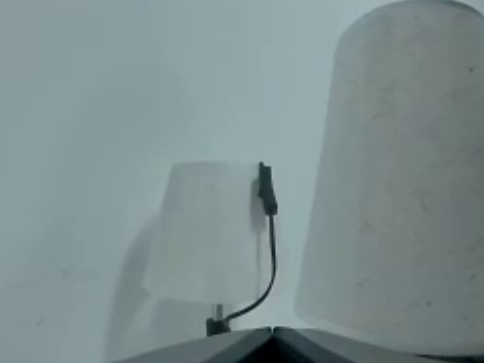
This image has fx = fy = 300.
Q1. Hey, how wide's the shade at (209,220)?
[A] 2.3 inches
[B] 4.6 inches
[C] 19.2 inches
[D] 9.4 inches
A1. [B] 4.6 inches

Q2. What depth does the camera see the shade at (209,220) at?
[A] 13.1 inches
[B] 6.7 inches
A2. [A] 13.1 inches

